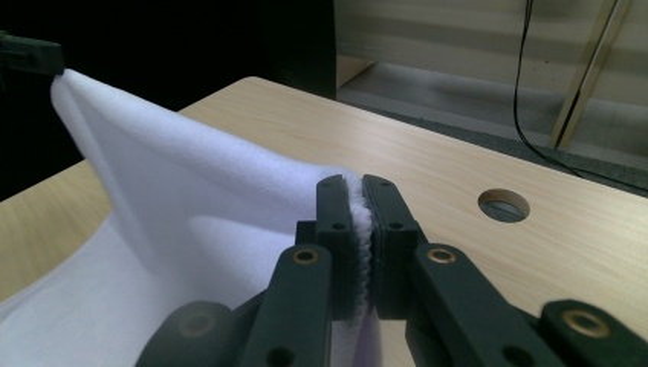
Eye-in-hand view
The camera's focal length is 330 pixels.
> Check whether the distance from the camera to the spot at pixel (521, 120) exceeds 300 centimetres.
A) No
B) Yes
A)
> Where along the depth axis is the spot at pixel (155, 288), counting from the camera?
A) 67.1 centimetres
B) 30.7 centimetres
B)
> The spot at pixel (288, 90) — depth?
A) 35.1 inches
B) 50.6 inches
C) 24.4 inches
C)
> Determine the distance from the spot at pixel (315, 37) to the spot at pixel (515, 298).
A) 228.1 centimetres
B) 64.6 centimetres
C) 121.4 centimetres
C)
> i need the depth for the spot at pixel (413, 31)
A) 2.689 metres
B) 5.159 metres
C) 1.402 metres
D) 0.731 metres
C)
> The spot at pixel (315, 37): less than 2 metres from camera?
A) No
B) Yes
B)
